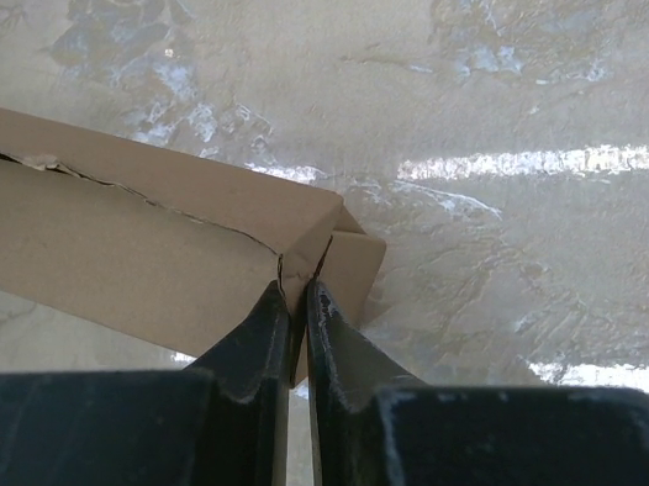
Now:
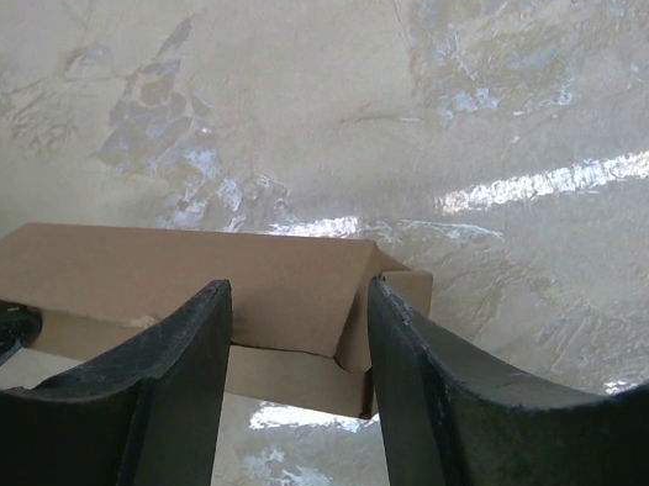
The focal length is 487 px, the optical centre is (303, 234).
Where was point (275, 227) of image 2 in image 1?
[251, 167]
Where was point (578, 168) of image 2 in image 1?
[594, 153]
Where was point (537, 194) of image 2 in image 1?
[545, 174]
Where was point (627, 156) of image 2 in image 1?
[648, 148]
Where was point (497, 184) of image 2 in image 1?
[505, 157]
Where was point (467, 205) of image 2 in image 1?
[468, 175]
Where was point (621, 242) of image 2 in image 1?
[623, 239]
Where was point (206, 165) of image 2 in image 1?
[179, 85]
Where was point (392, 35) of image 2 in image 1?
out of view
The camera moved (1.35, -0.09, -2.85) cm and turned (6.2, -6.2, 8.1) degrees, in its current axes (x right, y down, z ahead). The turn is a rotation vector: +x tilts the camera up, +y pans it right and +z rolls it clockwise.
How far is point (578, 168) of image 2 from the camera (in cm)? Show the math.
Match in image 1: (594, 153)
Lens distortion: small
Without the rotation = (594, 153) rotated by (-6.2, 6.2, -8.1) degrees = (653, 156)
Shift in x = 653 - 578 = 75 px
Pixels from centre = 653 - 303 = 350 px
Depth = (focal length · move right - pixels from centre · move ahead) / shift = (487 · 1.35 - 350 · (-2.85)) / 75 = (657.45 - (-997.5)) / 75 = 1654.95 / 75 = 22.1 cm
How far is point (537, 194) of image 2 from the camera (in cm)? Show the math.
Match in image 1: (545, 174)
Lens distortion: small
Without the rotation = (545, 174) rotated by (-6.2, 6.2, -8.1) degrees = (603, 186)
Shift in x = 603 - 537 = 66 px
Pixels from centre = 603 - 303 = 300 px
Depth = (focal length · move right - pixels from centre · move ahead) / shift = (487 · 1.35 - 300 · (-2.85)) / 66 = (657.45 - (-855)) / 66 = 1512.45 / 66 = 22.9 cm
